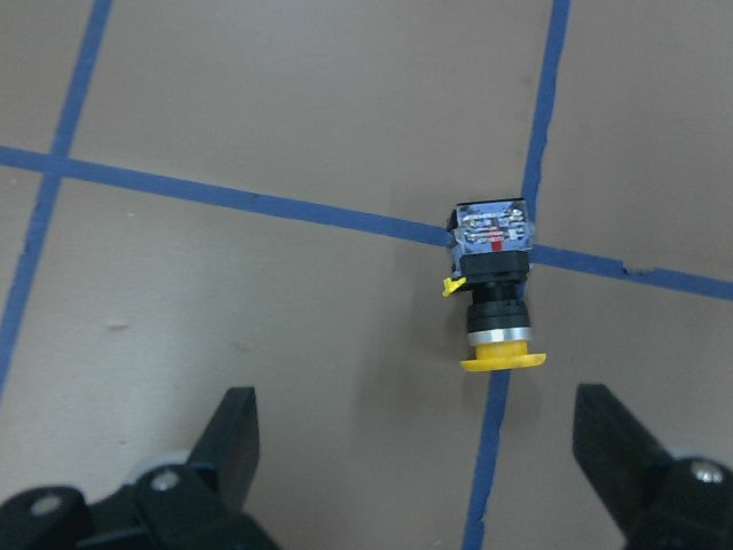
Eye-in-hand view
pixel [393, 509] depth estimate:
10.1 in
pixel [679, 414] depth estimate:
10.6 in
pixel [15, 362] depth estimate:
10.1 in
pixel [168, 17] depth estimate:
11.0 in
